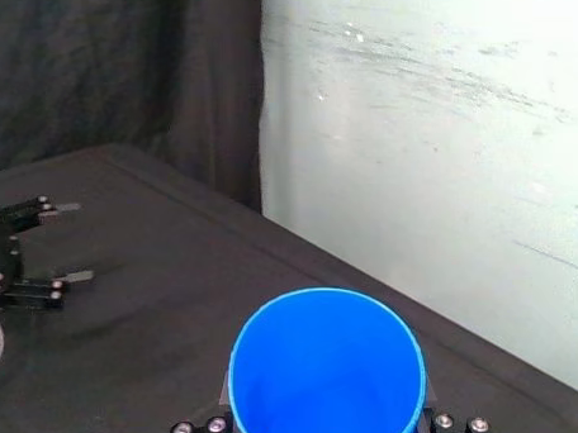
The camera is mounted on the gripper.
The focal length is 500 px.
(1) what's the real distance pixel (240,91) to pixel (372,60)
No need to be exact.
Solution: 0.23 metres
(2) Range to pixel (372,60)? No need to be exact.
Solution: 0.78 metres
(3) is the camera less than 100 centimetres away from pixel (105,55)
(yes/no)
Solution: yes
